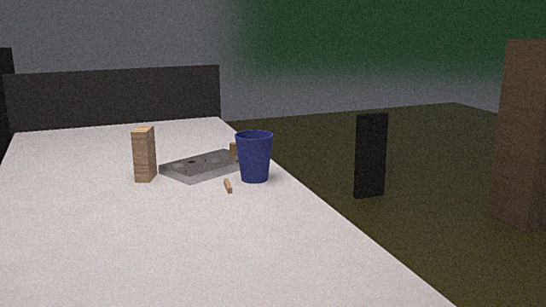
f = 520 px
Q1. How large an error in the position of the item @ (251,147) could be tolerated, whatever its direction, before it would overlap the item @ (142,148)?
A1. approximately 177 mm

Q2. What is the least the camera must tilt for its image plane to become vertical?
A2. approximately 16 degrees

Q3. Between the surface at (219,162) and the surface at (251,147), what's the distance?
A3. approximately 138 mm

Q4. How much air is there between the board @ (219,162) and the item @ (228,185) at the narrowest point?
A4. approximately 41 mm

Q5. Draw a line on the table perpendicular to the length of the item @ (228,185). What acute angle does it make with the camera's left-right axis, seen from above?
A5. approximately 13 degrees

